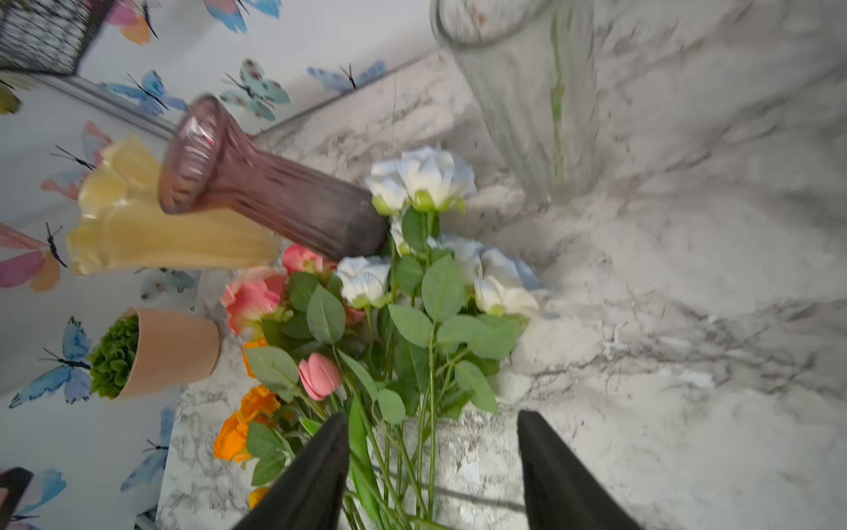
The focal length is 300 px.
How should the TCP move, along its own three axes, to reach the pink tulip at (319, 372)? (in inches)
4.4 inches left; 5.6 inches down; 6.4 inches forward
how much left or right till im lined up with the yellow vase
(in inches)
11.8 inches left
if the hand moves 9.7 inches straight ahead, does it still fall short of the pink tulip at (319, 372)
No
